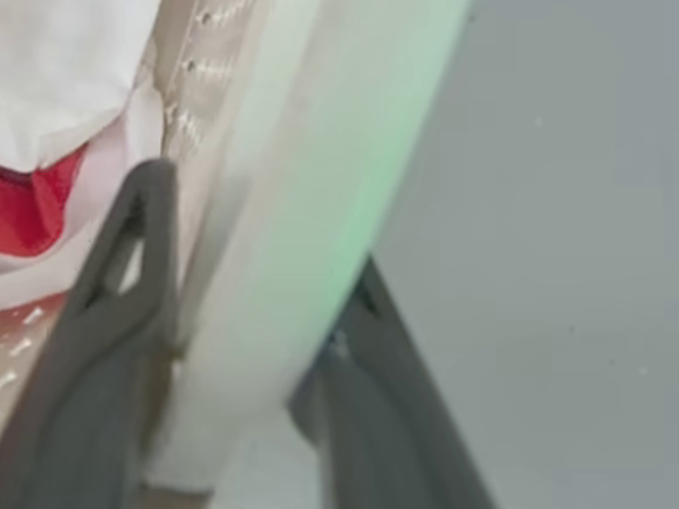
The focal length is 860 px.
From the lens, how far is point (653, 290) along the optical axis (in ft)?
0.870

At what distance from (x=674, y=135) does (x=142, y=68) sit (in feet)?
0.505

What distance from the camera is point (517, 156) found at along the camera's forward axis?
253 millimetres

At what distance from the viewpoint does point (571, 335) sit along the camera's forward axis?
0.264 metres

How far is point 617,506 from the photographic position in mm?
274

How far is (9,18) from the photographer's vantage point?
0.183 m

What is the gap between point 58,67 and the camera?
0.187 metres

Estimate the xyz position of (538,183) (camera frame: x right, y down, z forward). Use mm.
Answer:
(56, -21, 255)

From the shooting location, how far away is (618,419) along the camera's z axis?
27.0 cm

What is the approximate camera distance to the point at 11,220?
19.1 cm

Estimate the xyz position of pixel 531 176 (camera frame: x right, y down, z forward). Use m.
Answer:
(0.054, -0.023, 0.254)

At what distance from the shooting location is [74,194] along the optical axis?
19.4 cm

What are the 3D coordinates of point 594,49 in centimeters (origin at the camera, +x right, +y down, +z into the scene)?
(7.1, -5.8, 25.0)
